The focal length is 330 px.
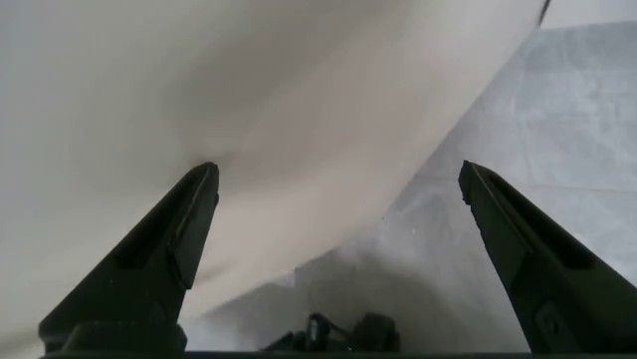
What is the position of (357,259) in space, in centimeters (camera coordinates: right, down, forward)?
(8.4, 16.8, 67.8)

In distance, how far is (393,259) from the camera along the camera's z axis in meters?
0.64

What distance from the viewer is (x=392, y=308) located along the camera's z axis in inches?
25.58

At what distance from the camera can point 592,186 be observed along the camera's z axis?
0.49 meters

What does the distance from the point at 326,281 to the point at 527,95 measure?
1.695 feet

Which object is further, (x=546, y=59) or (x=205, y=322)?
(x=205, y=322)

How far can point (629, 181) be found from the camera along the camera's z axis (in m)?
0.47

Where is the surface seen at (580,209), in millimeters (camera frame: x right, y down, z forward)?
(409, 48, 500)

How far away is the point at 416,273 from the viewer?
0.62 m

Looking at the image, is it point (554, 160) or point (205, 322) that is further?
point (205, 322)

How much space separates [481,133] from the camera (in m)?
0.56

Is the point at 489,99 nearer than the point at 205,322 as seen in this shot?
Yes

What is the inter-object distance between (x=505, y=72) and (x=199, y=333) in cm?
94.4

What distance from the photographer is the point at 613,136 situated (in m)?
0.47

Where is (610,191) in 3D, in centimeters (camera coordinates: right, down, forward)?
(43.6, 1.9, 47.9)

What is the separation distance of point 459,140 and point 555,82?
0.16m

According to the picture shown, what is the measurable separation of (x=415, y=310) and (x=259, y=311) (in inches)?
15.02

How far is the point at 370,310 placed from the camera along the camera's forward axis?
0.67 metres

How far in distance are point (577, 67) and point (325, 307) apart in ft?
2.06

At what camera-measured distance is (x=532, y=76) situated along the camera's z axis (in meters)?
0.52

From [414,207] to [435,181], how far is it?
0.206 feet
